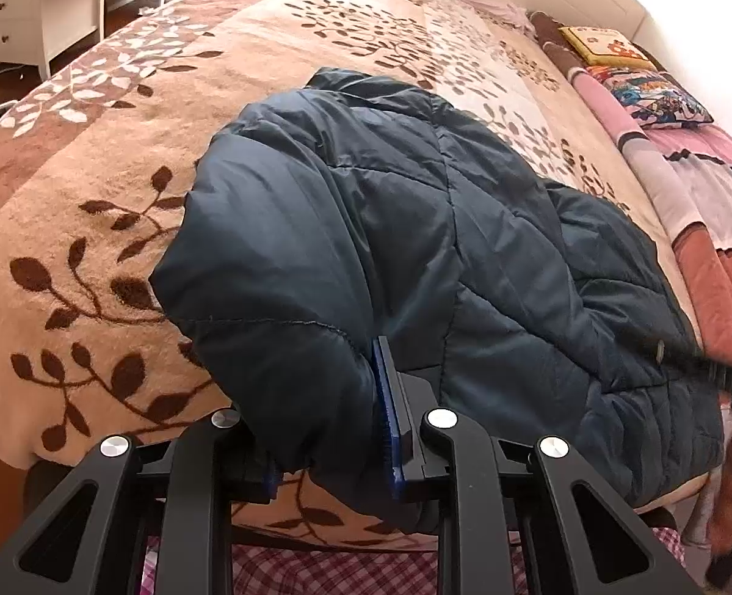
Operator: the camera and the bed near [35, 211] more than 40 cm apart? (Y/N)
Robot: N
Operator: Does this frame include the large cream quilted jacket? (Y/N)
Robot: N
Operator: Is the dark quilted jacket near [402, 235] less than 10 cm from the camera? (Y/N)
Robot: N
